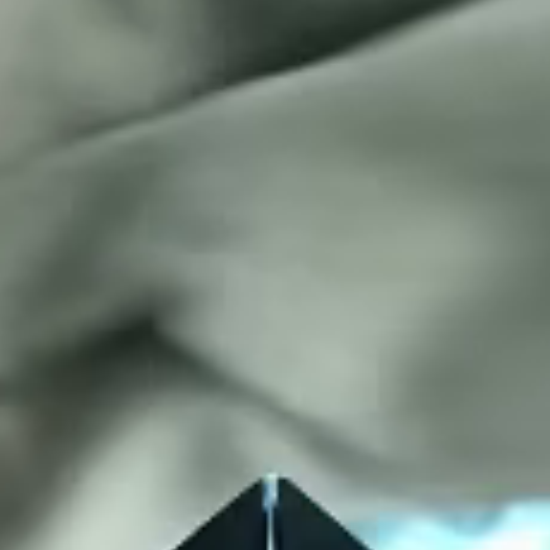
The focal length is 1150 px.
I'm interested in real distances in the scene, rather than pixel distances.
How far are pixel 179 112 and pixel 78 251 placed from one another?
0.043 metres

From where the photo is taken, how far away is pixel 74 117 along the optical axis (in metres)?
0.274

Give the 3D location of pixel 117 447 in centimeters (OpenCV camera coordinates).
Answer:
(-4.3, 4.7, 31.2)

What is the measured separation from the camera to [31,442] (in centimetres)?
29.8

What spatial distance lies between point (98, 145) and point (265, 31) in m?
0.052

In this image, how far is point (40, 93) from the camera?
266mm

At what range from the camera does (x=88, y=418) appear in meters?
0.308

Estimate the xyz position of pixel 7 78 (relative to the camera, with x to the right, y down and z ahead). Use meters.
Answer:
(-0.060, -0.044, 0.259)

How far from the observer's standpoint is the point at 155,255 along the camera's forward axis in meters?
0.301

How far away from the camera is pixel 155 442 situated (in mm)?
320

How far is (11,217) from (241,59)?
0.071 m

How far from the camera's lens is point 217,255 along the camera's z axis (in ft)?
1.012

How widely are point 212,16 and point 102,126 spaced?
0.039 m

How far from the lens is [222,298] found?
1.032ft

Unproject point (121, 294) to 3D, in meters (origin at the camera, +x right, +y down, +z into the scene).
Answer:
(-0.040, 0.005, 0.301)

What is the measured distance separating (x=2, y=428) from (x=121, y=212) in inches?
2.49

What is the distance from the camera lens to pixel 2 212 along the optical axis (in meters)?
0.271

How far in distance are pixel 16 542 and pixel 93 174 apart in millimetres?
98
